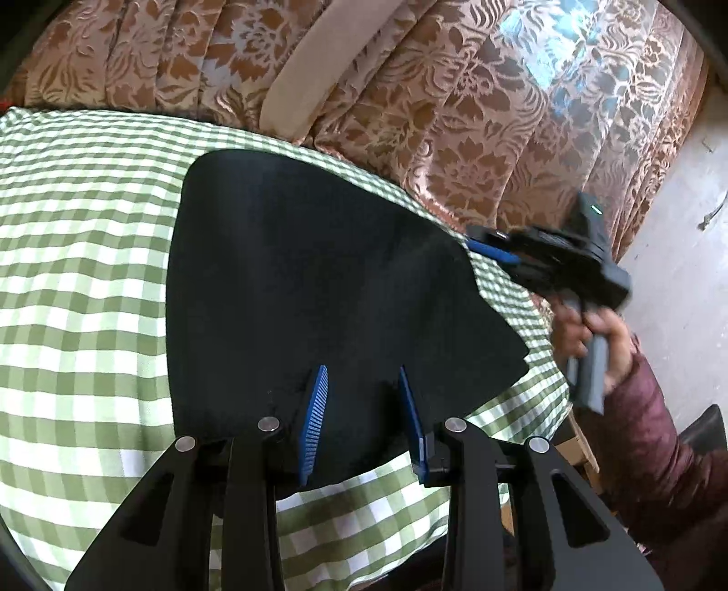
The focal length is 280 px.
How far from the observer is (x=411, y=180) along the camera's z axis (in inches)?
21.25

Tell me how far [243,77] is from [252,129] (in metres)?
0.107

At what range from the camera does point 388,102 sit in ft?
1.327

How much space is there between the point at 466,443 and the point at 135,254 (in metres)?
0.227

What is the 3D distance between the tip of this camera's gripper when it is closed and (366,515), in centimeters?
9.4

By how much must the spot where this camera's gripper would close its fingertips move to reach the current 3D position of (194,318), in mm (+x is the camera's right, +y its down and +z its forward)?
(-94, -27, 5)

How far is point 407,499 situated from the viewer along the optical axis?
0.156 metres

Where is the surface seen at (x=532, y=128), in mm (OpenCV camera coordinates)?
(326, -341, 393)

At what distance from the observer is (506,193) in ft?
1.831

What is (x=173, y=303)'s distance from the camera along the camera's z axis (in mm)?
138

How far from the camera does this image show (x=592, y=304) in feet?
0.600

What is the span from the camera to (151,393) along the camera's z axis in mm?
116

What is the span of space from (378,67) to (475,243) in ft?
1.156

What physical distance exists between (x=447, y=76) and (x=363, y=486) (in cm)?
53.5

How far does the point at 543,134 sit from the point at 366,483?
0.662 metres

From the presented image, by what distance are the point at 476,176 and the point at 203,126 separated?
517 mm

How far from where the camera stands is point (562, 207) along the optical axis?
18.86 inches

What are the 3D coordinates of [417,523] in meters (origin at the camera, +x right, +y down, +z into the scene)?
(0.037, 0.152, 0.148)

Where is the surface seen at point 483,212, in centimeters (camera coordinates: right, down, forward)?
(27.5, -21.0, 58.3)

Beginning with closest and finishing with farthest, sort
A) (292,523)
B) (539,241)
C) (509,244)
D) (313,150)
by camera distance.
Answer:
(292,523) → (539,241) → (509,244) → (313,150)

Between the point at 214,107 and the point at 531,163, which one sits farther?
the point at 531,163

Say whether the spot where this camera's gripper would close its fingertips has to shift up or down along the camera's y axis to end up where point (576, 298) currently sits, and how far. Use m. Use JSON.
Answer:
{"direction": "up", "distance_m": 0.040}

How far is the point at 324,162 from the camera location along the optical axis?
43.1 cm

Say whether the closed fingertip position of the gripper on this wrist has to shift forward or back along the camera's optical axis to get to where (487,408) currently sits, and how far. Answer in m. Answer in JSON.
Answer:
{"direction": "forward", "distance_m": 0.140}

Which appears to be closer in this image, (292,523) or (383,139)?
(292,523)

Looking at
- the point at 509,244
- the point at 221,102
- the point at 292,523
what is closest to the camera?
the point at 292,523

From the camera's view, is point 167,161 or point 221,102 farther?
point 221,102
